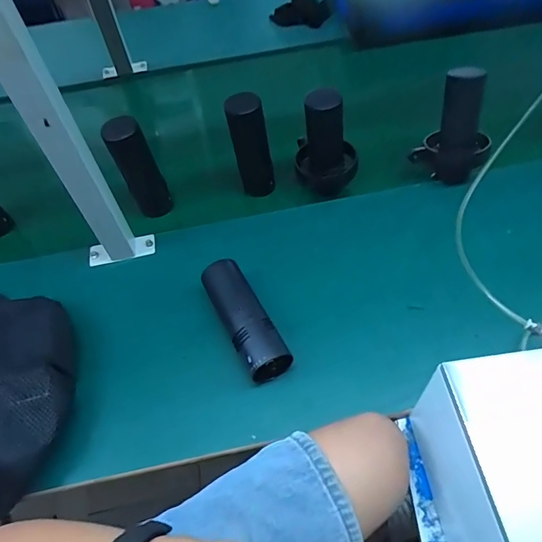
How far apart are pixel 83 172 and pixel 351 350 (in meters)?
0.413

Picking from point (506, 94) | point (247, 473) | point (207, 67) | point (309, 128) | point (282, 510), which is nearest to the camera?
point (282, 510)

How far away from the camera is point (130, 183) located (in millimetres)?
678

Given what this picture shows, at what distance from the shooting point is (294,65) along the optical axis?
109.5 centimetres

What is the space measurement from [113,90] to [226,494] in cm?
104.4

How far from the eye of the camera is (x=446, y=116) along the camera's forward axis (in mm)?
669

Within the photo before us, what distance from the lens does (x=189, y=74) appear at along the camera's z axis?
3.370 feet

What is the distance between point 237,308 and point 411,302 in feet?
0.777

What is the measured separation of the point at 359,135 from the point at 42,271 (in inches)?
26.00

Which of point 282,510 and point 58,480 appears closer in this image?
point 282,510

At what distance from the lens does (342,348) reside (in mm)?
584

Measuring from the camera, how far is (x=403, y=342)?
56.5 cm

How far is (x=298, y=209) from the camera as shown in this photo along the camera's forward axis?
696 millimetres

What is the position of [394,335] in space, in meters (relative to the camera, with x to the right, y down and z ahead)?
(0.163, 0.086, 0.574)

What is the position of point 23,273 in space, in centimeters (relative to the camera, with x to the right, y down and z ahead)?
(-37.9, 0.4, 66.8)

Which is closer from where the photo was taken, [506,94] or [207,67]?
[506,94]

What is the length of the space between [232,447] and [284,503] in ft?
0.403

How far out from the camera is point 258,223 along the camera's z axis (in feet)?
2.243

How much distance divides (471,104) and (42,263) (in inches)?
27.37

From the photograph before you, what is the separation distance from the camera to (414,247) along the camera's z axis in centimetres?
62.6

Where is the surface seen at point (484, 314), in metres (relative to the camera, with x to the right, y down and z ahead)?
(0.266, 0.054, 0.543)

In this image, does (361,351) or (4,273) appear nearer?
(361,351)

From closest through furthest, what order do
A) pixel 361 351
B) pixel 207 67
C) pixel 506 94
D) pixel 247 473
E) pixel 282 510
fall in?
pixel 282 510 → pixel 247 473 → pixel 361 351 → pixel 506 94 → pixel 207 67
